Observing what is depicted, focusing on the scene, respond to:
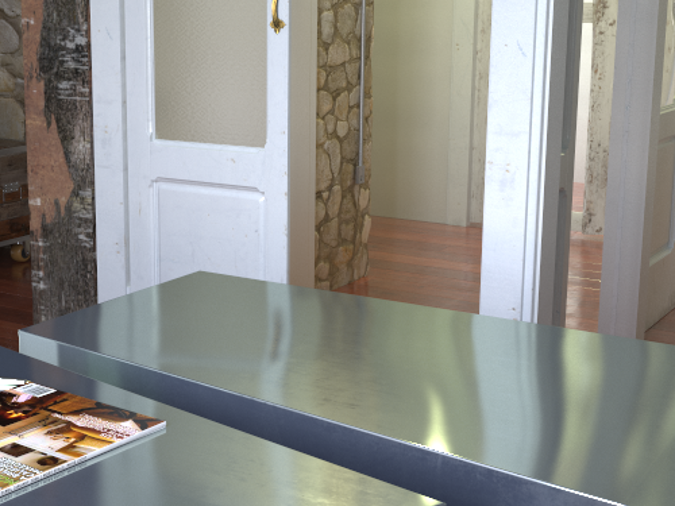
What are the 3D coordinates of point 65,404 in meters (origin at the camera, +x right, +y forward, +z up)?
(-0.31, 1.33, -0.17)

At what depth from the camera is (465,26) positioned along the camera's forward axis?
223 inches

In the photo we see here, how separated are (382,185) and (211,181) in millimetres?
3021

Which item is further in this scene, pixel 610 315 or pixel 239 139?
pixel 610 315

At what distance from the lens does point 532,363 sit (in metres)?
1.55

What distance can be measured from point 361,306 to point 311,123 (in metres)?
2.50

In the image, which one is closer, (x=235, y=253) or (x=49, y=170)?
(x=235, y=253)

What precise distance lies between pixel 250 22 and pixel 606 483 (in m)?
2.00

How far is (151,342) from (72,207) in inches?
72.7

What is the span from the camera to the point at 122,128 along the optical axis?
3.19 meters

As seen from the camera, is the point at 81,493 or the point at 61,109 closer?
the point at 81,493

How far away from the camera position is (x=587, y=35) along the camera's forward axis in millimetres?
7026

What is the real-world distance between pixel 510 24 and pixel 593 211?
10.1 feet

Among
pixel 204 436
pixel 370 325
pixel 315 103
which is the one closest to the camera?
pixel 204 436

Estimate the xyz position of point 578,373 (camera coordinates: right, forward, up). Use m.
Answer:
(0.29, 1.52, -0.15)

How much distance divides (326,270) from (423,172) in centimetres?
156

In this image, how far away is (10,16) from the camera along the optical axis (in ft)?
16.3

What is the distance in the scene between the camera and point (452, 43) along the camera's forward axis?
225 inches

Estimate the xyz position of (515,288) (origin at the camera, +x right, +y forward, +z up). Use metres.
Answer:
(0.39, 2.71, -0.08)

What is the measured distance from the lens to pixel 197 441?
49.3 inches

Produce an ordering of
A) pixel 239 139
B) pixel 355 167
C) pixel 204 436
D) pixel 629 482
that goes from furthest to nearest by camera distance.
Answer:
1. pixel 355 167
2. pixel 239 139
3. pixel 204 436
4. pixel 629 482

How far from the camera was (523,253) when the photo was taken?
8.83 feet

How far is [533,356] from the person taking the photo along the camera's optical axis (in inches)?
62.1
